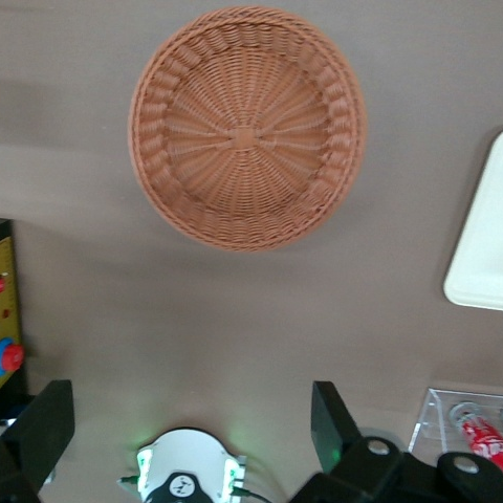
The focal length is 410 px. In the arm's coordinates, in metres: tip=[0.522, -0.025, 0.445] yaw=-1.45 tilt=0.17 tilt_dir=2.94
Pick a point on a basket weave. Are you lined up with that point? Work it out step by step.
Basket weave: pixel (247, 131)
Going straight down, the gripper lands at: (231, 194)
Gap right in the picture ~ 0.022 m
Gap up in the picture ~ 0.086 m
Picture right, in the arm's axes = (cos(yaw), sin(yaw)) = (cos(-1.45), sin(-1.45)) = (0.121, -0.993)
Picture up, in the arm's axes = (-sin(yaw), cos(yaw)) = (0.993, 0.121)
Move = gap right * picture right + gap up * picture up = 0.022 * (0.121, -0.993) + 0.086 * (0.993, 0.121) = (0.088, -0.011) m
Goal = tip + move = (0.522, -0.025) + (0.088, -0.011) = (0.610, -0.036) m
Distance to move = sqrt(0.088**2 + (-0.011)**2) = 0.089 m
Lined up (within 0.02 m)? 0.089 >= 0.02, so no
